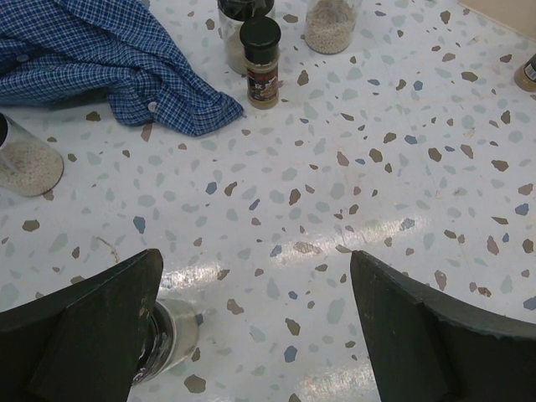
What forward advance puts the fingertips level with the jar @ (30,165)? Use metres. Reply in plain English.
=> The jar @ (30,165) lies ahead of the gripper tips, along the gripper axis, by 0.178 m.
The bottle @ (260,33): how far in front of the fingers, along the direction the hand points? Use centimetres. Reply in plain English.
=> The approach depth from the fingertips to the bottle @ (260,33) is about 25.2 cm.
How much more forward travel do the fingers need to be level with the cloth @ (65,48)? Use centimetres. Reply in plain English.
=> Counting only the direction the gripper points, the cloth @ (65,48) is ahead of the jaw tips by 30.4 cm.
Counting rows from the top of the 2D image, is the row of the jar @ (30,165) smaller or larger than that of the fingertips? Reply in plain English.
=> The row number is smaller for the jar @ (30,165).
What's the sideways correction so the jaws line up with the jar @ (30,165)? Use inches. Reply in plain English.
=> The left/right gap between the gripper fingers and the jar @ (30,165) measures 9.7 in left.
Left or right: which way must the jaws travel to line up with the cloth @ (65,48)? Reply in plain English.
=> To reach the cloth @ (65,48), the hand has to go left.
